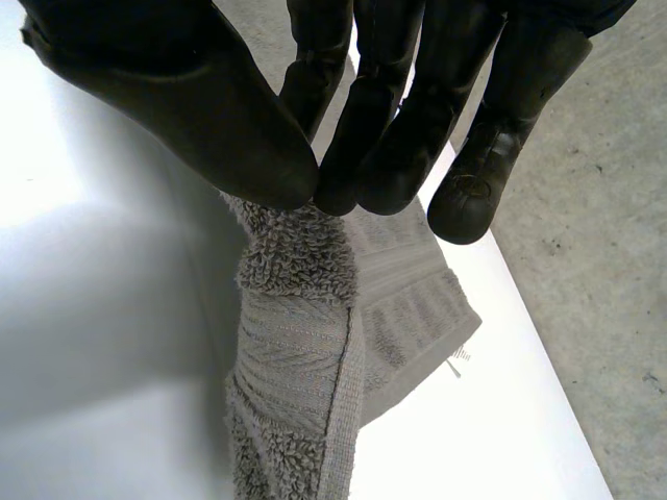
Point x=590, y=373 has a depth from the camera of 57.1 cm.
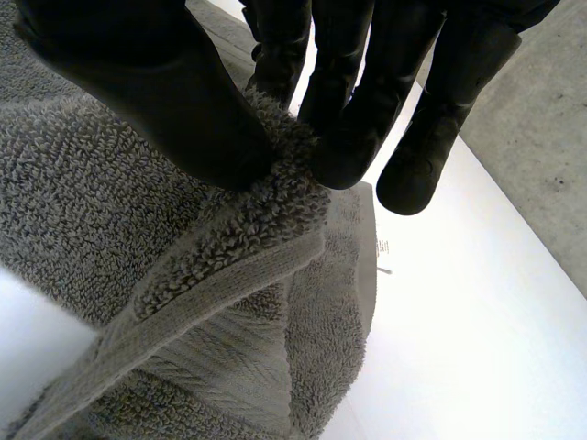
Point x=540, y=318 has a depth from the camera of 43.7 cm.
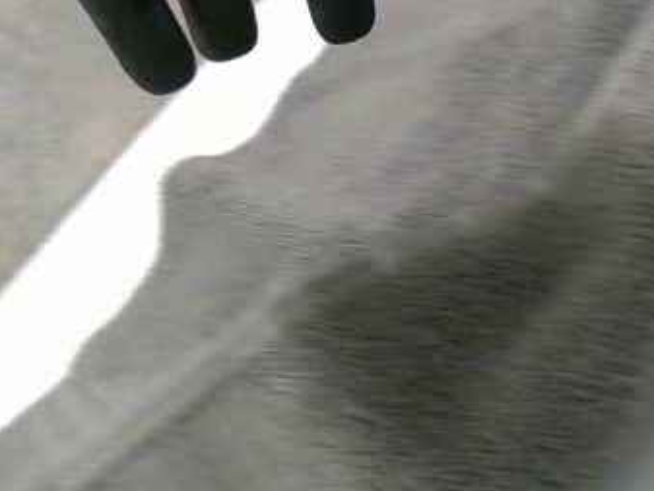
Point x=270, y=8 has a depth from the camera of 68.1 cm.
